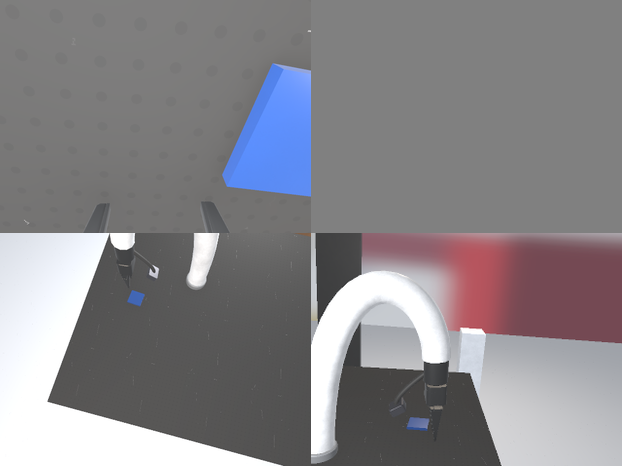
does the point at (58, 227) sit closer to the lens than the tile near (276, 136) does
(A) Yes
(B) No
Answer:
B
What's the range from the camera to the point at (156, 145)?
(A) 2.0 inches
(B) 4.0 inches
Answer:
B
Estimate the camera's range to the point at (194, 34).
(A) 3.1 inches
(B) 5.1 inches
Answer:
A
Estimate depth: the point at (193, 204).
(A) 3.1 inches
(B) 2.0 inches
(C) 4.8 inches
Answer:
C
